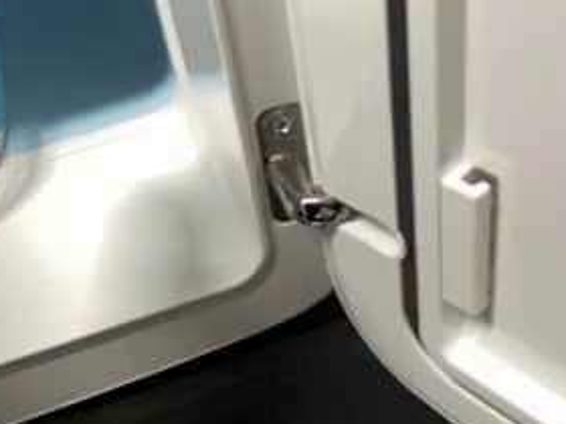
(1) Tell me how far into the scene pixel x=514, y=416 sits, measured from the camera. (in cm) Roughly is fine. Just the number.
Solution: 20
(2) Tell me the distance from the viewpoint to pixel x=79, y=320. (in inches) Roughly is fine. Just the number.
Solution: 9
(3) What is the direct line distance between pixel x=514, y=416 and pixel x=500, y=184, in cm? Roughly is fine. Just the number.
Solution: 6
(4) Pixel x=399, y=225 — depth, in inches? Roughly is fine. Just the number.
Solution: 7
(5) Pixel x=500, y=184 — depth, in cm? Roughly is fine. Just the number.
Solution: 17
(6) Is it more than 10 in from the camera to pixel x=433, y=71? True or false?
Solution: False
